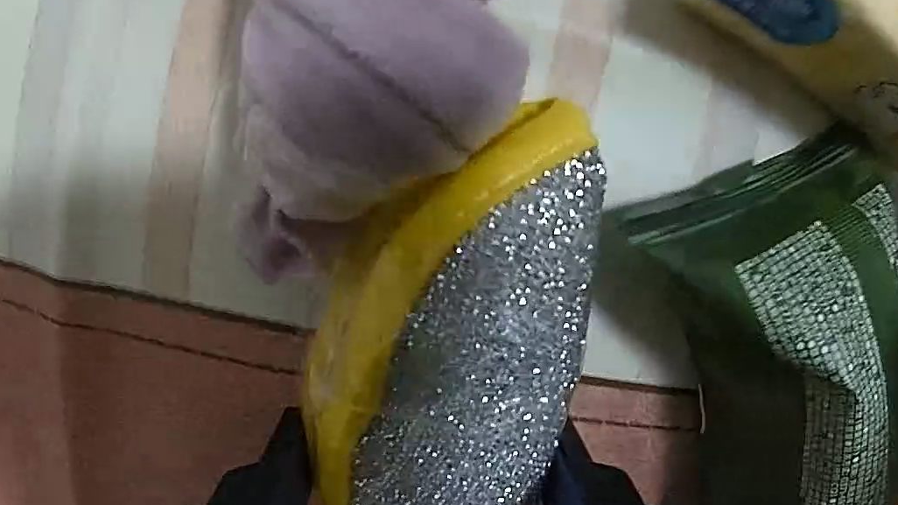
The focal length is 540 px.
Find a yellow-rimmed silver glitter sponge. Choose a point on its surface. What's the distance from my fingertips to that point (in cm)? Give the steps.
Where the fingertips would meet: pixel (420, 417), depth ≈ 13.1 cm
Yellow-rimmed silver glitter sponge: pixel (469, 374), depth ≈ 8.1 cm
Ahead = object depth - fingertip depth = 8.1 - 13.1 = -5.0 cm
Right of the fingertips ≈ 0.8 cm
Down from the fingertips ≈ -2.0 cm
Total distance = sqrt(ahead^2 + right^2 + down^2) = sqrt((-5.0)^2 + 0.8^2 + (-2.0)^2) = 5.4 cm
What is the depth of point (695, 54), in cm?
9.3
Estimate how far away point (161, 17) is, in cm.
8.7
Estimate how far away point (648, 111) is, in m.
0.096
